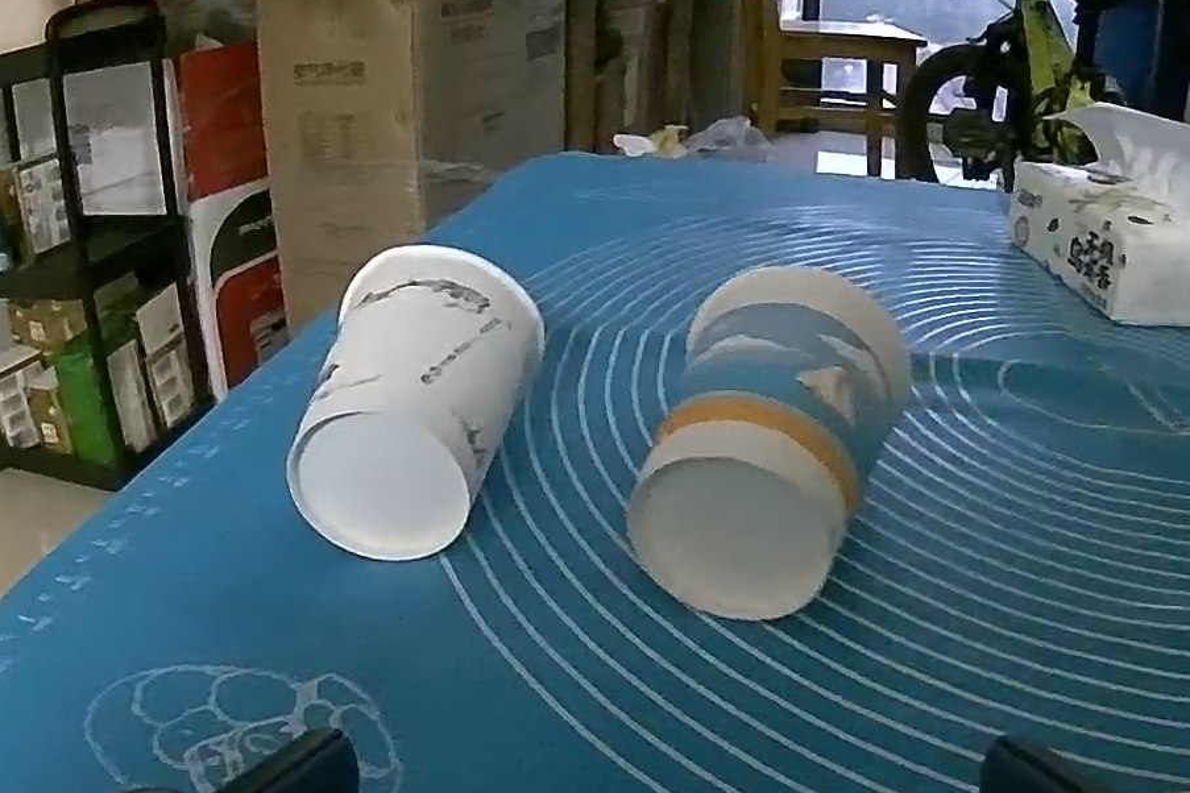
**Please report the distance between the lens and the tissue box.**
41.9 cm

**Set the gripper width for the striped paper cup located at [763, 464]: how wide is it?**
5.0 cm

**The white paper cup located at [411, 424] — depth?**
23.8 cm

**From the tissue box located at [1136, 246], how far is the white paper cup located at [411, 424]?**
35.1 cm

